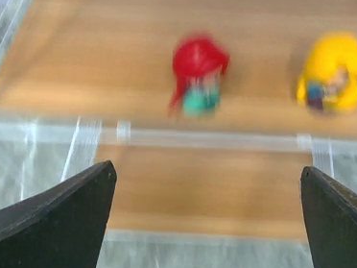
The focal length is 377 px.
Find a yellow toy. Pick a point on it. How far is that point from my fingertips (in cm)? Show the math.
Where the fingertips would meet: at (206, 174), depth ≈ 14.9 cm
Yellow toy: at (330, 75), depth ≈ 21.7 cm
Forward = object depth - fingertip depth = 21.7 - 14.9 = 6.8 cm
Right of the fingertips ≈ 6.9 cm
Down from the fingertips ≈ -4.9 cm
Straight-line distance = √(forward² + right² + down²) = √(6.8² + 6.9² + (-4.9)²) = 10.9 cm
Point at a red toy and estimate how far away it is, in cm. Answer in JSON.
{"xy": [199, 75], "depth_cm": 21.6}
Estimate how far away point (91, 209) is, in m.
0.13
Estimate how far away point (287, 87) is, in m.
0.27
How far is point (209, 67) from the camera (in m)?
0.21
